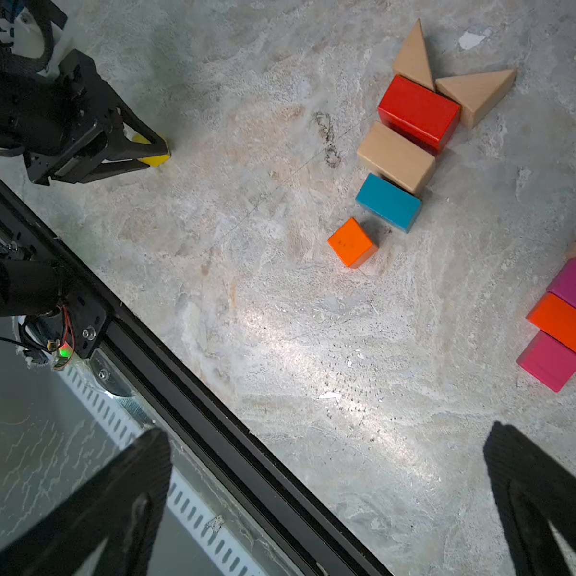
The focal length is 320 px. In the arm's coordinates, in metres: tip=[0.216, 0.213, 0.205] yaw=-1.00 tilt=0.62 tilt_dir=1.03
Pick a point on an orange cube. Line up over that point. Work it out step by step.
Orange cube: pixel (351, 243)
Spot straight below the gripper: (392, 366)
Error right in the image ≈ -0.033 m
Error up in the image ≈ 0.100 m
Image right, in the arm's axes = (cos(yaw), sin(yaw)) = (cos(-1.00), sin(-1.00)) = (0.540, -0.841)
Image up, in the arm's axes = (-sin(yaw), cos(yaw)) = (0.841, 0.540)
Move = error right · image right + error up · image up = -0.033 · (0.540, -0.841) + 0.100 · (0.841, 0.540) = (0.066, 0.082) m
Target = tip + move = (0.216, 0.213) + (0.066, 0.082) = (0.282, 0.295) m
Length of the move = √(0.066² + 0.082²) = 0.105 m
Already lined up (within 0.02 m)? 0.105 ≥ 0.02, so no
